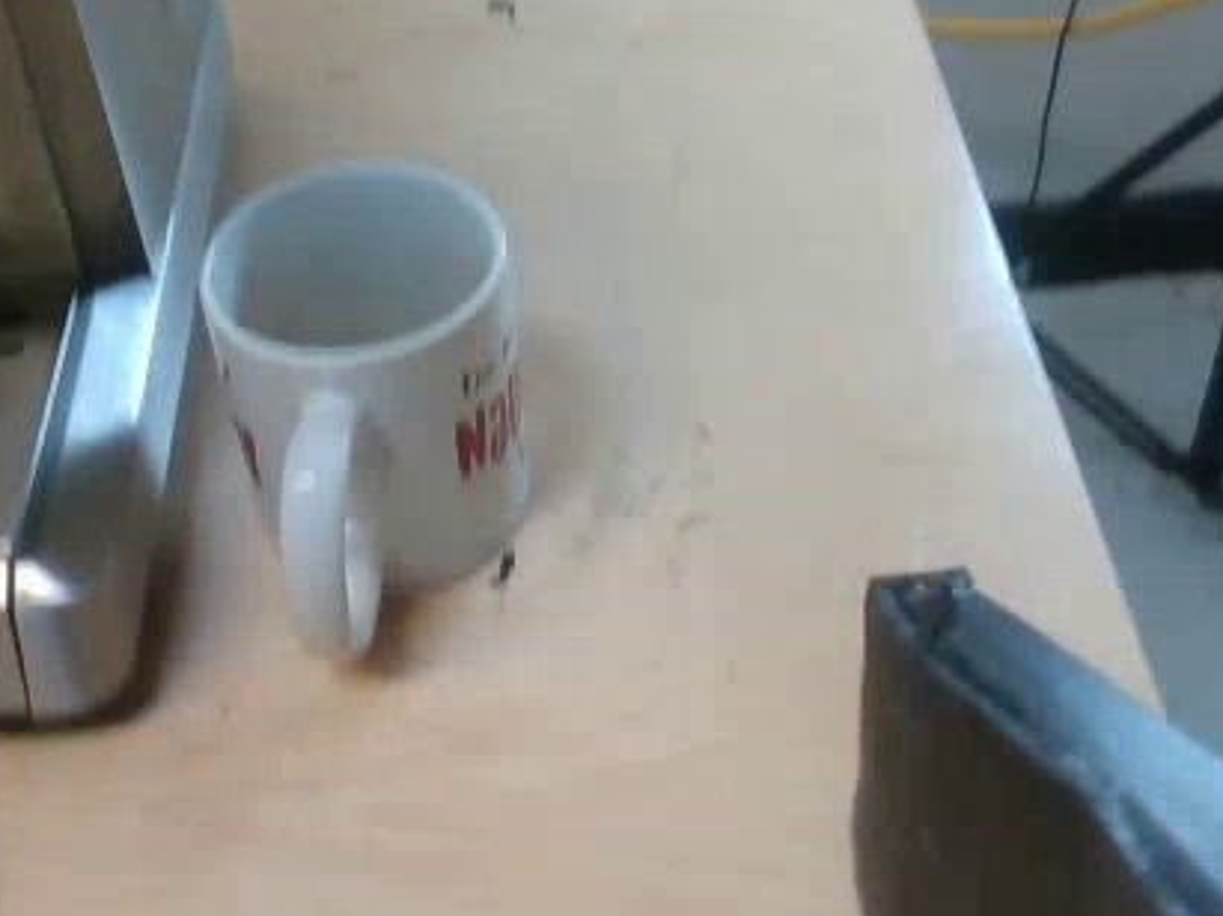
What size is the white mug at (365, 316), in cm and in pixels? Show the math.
Actual span ~ 12.2 cm
Endpoints: (326, 169), (438, 588)
Span in pixels = sqrt((438 - 326)**2 + (588 - 169)**2) = 434 px
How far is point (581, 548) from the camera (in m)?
0.518
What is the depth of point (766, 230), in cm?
61.3
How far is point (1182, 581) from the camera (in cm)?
141.9
